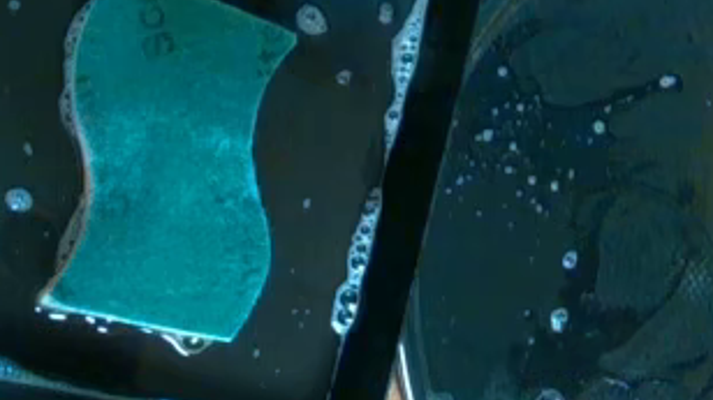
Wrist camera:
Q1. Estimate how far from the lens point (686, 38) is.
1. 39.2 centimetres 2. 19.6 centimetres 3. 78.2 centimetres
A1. 1

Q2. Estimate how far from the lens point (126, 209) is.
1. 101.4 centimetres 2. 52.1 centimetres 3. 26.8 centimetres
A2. 3

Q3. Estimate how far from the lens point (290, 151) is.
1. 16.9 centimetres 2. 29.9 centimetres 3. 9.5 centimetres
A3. 2

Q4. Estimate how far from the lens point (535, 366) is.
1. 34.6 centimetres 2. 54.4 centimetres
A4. 1

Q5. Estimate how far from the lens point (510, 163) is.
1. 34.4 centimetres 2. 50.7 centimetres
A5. 1

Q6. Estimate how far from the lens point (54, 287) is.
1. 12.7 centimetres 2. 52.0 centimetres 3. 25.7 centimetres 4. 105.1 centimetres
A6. 3

